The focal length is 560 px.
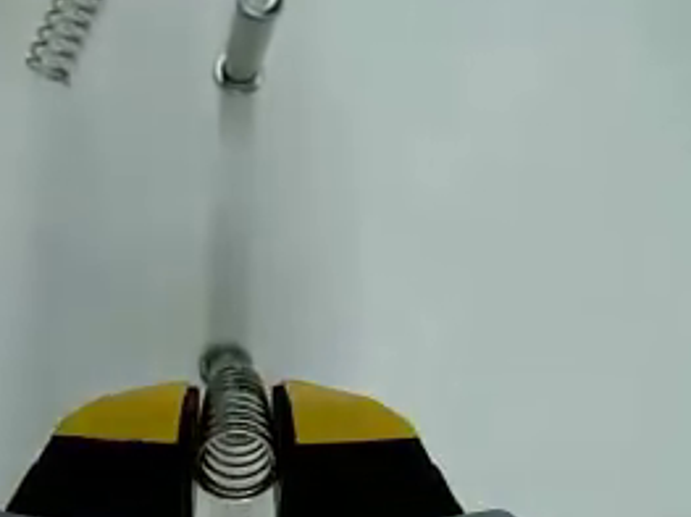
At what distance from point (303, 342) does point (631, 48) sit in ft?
0.65

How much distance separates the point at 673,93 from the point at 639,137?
41 millimetres

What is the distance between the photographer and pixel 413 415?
0.19 m

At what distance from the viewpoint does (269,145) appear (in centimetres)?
17.6

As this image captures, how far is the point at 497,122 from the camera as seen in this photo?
0.20m

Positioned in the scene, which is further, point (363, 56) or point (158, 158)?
point (363, 56)

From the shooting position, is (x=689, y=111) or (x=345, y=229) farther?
(x=689, y=111)

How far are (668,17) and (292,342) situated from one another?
246 mm

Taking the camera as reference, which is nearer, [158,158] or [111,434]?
[111,434]

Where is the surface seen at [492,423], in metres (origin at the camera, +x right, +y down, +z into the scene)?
(0.056, 0.062, 0.198)

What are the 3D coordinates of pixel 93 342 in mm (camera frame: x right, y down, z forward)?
(-76, 28, 159)

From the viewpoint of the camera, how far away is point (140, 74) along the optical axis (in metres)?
0.16

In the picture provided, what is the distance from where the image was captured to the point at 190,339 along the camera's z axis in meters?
0.17

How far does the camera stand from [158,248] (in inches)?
6.51

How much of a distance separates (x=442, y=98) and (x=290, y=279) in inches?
3.33

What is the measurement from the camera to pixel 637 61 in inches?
8.96

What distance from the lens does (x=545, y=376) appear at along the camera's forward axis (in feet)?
0.67

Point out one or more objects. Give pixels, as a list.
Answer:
- held spring (235, 434)
